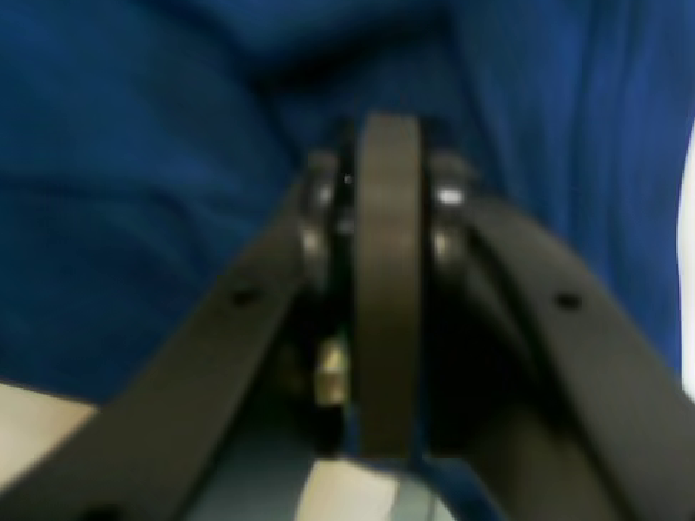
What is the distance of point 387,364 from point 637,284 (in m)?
0.09

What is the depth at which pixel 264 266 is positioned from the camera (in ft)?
0.30

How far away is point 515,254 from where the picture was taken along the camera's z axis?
89mm

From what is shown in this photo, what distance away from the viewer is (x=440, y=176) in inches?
3.94

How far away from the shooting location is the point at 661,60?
153 millimetres

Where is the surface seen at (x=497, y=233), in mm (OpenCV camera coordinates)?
(18, -3, 93)

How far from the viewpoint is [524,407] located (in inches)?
3.14

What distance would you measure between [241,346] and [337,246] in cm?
2.3

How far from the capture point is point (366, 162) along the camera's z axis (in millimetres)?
99

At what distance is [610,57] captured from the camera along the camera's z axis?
154 millimetres

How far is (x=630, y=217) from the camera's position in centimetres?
15.6

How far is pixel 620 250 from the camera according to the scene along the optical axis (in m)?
0.16

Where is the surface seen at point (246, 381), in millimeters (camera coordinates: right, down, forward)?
(-9, 11, 74)

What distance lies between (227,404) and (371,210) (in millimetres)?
32

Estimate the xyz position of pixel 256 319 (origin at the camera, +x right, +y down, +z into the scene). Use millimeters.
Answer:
(-9, 6, 83)
